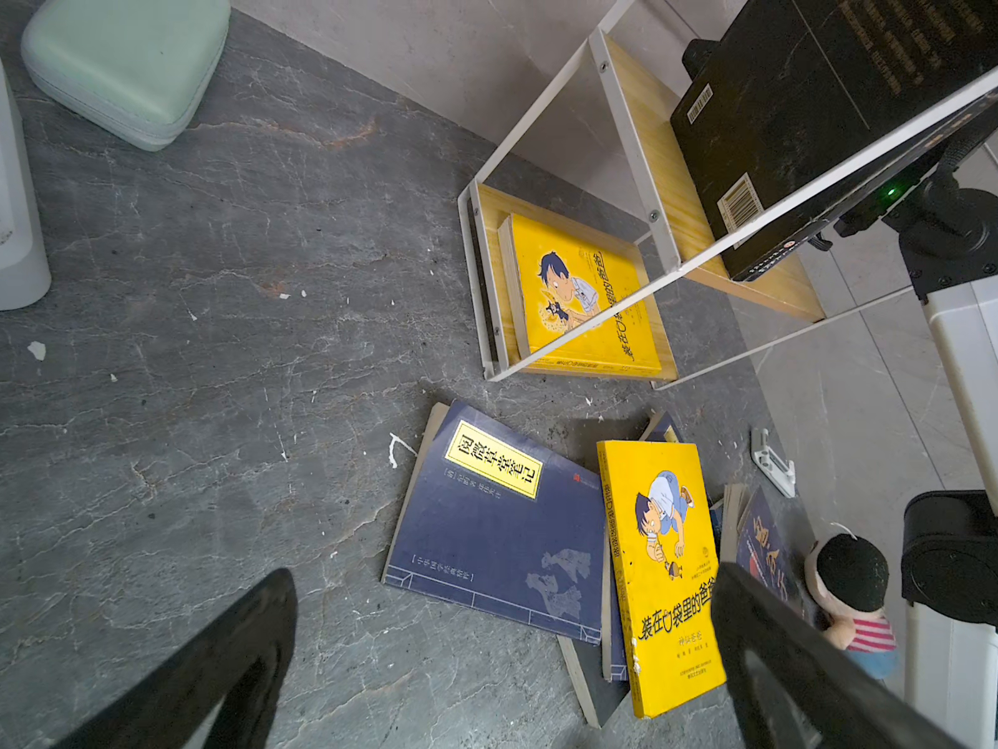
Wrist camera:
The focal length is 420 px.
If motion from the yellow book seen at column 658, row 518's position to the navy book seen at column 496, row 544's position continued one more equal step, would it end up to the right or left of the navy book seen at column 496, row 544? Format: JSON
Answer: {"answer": "left"}
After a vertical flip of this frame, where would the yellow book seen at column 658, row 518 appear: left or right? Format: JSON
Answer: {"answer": "right"}
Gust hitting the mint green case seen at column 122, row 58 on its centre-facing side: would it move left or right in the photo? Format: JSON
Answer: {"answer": "left"}
